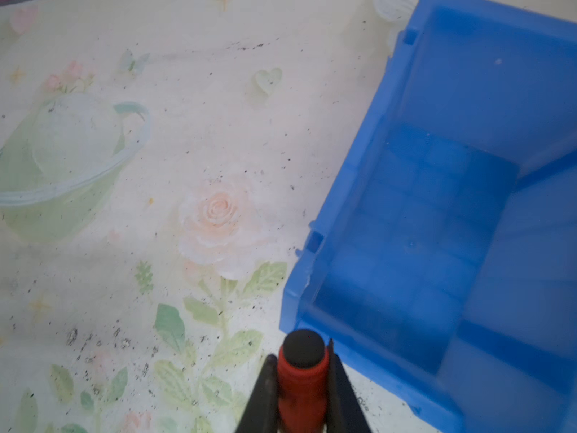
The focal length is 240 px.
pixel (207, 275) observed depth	265 millimeters
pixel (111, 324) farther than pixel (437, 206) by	53 millimeters
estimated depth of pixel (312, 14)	291 millimeters
